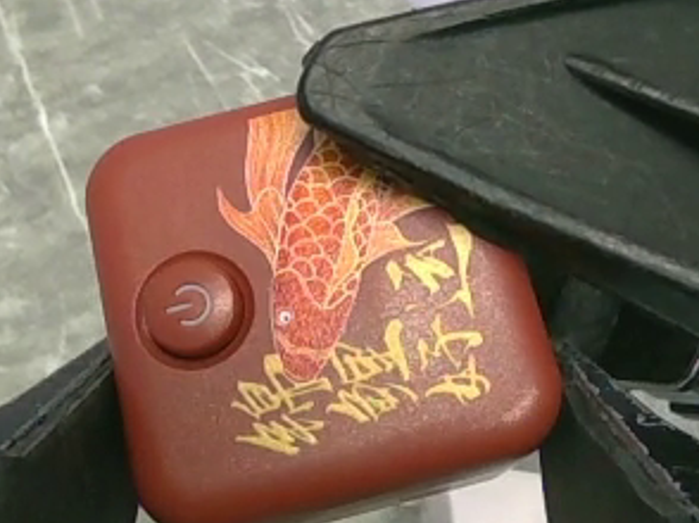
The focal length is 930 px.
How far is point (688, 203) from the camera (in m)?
0.121
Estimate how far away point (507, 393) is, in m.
0.117
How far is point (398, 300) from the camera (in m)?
0.120
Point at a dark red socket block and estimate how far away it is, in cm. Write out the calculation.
Position in the image: (329, 353)
Endpoints: (266, 105), (367, 506)
Apparent size = sqrt((367 - 266)^2 + (506 - 105)^2) = 414 px
True size ≈ 5.5 cm
Depth = focal length * true size / apparent size = 930 * 5.5 / 414 = 12.4 cm
